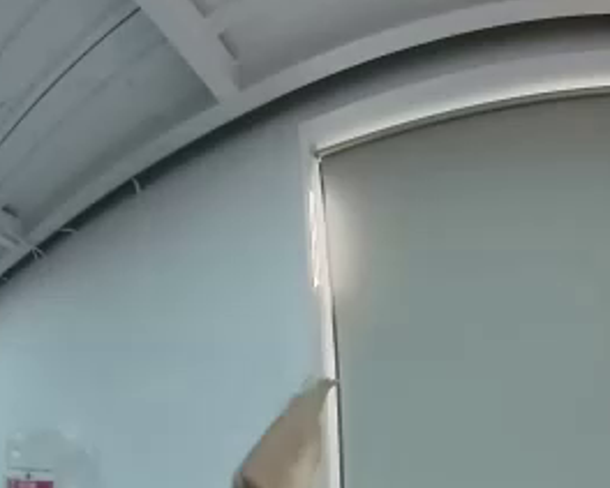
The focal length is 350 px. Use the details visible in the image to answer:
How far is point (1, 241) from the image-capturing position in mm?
2031

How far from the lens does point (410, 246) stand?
1.288 metres

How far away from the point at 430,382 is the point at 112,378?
1300 mm

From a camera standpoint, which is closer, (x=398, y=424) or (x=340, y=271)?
(x=398, y=424)

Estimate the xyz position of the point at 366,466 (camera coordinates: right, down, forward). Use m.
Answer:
(0.203, 0.650, 0.902)

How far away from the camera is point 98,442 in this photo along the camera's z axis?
1.154 meters

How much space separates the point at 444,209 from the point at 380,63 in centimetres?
81.4

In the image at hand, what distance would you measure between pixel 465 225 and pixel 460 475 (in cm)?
83.8

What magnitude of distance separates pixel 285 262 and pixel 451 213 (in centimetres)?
63.5

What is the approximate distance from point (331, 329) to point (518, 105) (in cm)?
127.9

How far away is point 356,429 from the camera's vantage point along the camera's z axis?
980 mm

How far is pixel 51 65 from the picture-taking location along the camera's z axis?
1.499 m

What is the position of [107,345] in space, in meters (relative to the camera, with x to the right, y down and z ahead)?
(-0.925, 0.432, 1.427)

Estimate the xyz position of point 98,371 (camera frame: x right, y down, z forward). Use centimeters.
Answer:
(-96.1, 54.2, 136.8)

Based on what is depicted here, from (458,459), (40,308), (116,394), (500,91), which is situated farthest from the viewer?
(40,308)

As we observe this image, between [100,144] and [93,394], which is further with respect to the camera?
[100,144]

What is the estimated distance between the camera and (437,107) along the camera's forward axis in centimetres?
157.1

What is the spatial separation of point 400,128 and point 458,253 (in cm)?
68.9

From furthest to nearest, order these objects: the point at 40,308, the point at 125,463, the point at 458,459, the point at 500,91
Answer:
the point at 40,308 > the point at 500,91 > the point at 125,463 > the point at 458,459

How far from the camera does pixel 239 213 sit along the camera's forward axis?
1.496 m

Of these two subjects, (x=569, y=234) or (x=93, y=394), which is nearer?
(x=569, y=234)

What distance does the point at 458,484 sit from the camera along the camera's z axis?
78.7 centimetres

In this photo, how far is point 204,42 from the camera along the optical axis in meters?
1.492
